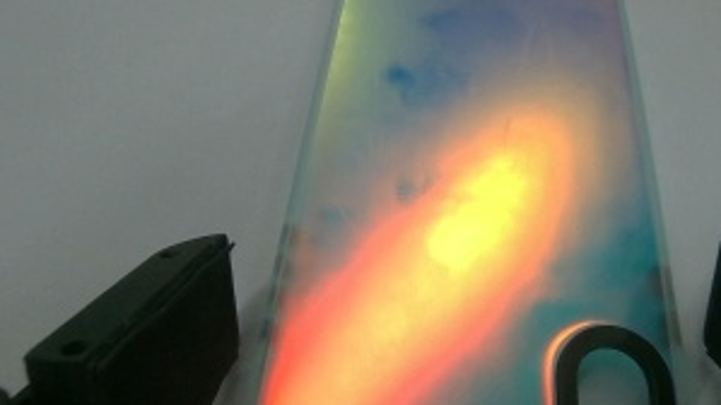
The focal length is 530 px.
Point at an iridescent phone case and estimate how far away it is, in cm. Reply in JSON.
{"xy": [473, 263], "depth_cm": 10.7}
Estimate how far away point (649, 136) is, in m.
0.125
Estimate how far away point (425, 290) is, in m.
0.104
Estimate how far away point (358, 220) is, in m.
0.112
